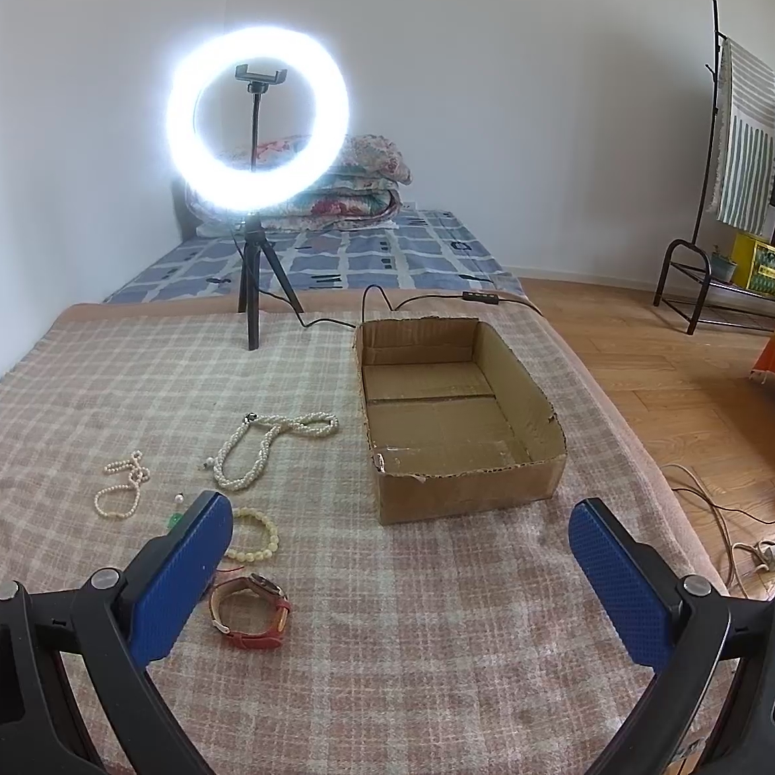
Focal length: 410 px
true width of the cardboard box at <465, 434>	19.2 centimeters.
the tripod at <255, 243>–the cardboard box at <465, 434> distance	41.6 centimeters.
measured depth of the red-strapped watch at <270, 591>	25.4 centimeters.
